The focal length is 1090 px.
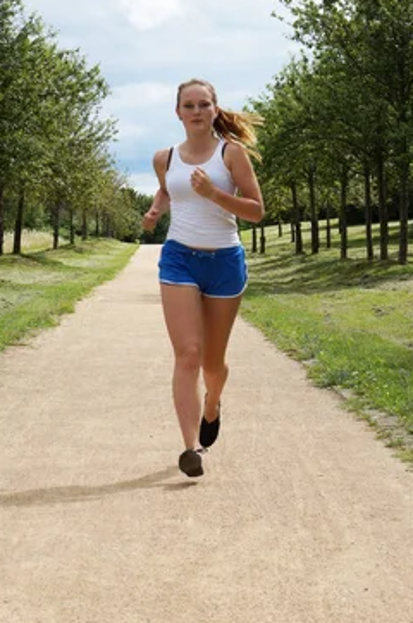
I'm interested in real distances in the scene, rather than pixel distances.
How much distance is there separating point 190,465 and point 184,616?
2.27 metres

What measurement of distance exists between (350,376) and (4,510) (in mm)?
5698

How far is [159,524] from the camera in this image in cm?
577

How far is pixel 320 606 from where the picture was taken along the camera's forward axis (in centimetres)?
450

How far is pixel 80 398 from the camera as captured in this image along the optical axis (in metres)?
10.2

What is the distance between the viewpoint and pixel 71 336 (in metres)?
16.0

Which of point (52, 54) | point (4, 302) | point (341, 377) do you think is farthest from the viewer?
point (52, 54)

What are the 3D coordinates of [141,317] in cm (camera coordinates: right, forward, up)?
(-115, 1939, -10)

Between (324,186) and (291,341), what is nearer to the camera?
(291,341)

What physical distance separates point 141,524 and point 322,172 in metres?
38.5

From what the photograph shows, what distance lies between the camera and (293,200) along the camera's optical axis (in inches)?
2088

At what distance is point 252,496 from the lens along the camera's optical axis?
6.38 m

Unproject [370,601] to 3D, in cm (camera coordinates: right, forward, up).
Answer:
(68, 457, -120)

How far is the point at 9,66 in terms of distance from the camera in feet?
117

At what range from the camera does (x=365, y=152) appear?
34252 mm

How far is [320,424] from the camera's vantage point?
29.0 ft

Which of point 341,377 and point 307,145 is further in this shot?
point 307,145

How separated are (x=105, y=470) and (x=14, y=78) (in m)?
30.2

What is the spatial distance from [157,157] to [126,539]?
8.32ft

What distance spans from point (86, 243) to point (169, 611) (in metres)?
72.9

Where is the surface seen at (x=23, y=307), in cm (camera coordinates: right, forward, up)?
(-350, 2085, 9)

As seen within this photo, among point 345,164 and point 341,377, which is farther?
point 345,164

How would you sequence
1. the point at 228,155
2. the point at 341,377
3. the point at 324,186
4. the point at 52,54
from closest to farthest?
1. the point at 228,155
2. the point at 341,377
3. the point at 52,54
4. the point at 324,186
